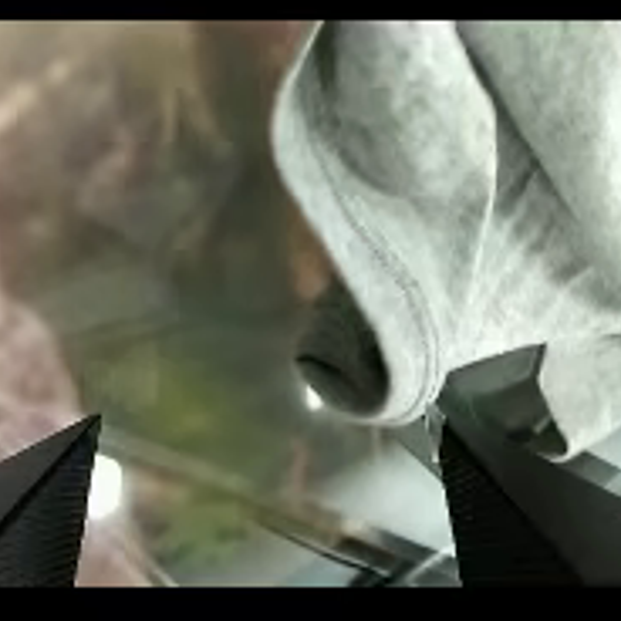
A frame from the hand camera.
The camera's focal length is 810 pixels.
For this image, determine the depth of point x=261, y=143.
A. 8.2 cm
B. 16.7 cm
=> B.
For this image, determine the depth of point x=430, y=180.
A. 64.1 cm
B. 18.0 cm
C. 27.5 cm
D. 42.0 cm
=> B.
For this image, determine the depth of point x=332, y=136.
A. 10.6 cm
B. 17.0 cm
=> B.
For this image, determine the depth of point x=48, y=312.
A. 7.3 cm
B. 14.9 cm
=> B.
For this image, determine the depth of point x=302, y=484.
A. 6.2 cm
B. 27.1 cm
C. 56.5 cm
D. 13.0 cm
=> B.
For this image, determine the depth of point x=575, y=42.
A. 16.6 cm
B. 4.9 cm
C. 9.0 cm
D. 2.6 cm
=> A.
